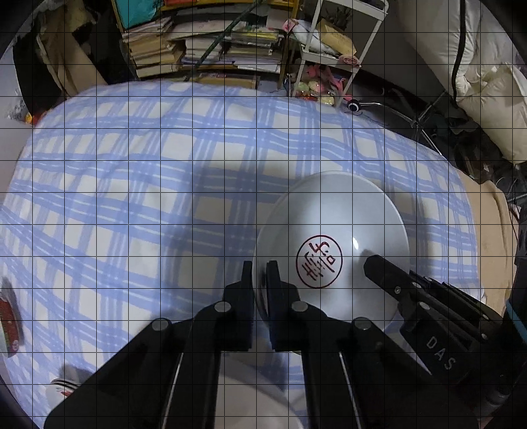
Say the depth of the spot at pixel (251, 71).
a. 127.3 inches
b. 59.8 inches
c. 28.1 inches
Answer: c
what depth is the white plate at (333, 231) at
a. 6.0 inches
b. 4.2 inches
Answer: a
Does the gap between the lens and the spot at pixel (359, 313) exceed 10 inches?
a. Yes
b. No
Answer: b
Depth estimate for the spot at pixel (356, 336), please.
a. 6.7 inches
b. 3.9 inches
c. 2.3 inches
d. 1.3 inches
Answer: c
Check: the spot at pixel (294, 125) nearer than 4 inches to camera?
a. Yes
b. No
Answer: b
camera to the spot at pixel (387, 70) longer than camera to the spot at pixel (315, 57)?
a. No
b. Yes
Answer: b
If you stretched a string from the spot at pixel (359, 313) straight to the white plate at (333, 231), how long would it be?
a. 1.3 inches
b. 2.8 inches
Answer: b
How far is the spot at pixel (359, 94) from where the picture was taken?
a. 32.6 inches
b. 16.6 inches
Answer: a
